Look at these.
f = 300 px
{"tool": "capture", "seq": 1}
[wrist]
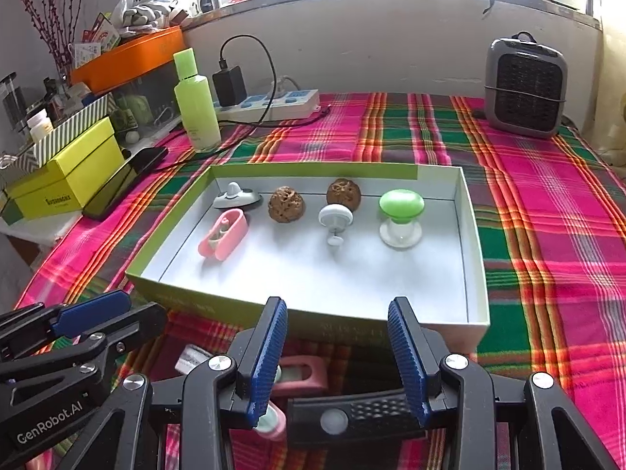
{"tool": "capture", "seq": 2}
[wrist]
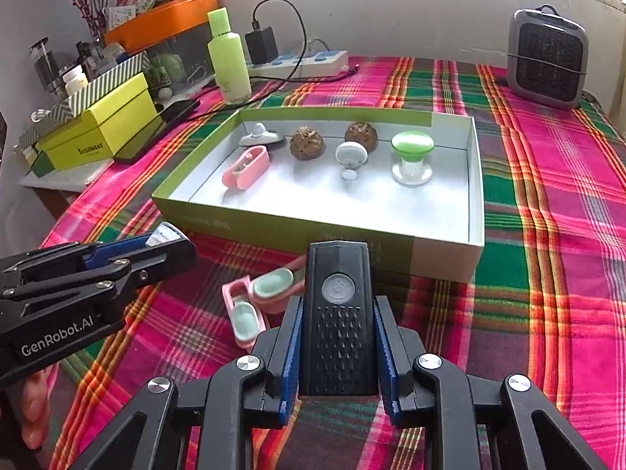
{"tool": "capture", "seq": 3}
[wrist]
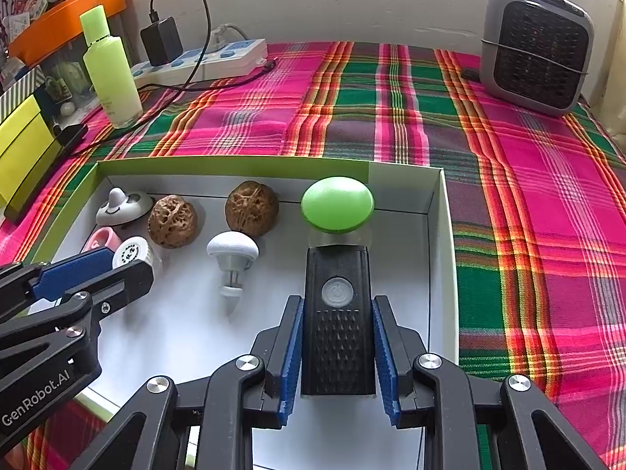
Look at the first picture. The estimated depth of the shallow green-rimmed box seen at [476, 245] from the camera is 17.2 centimetres.
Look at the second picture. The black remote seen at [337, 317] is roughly 2.6 centimetres across.
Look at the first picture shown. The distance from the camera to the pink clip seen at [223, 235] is 23.5 centimetres.
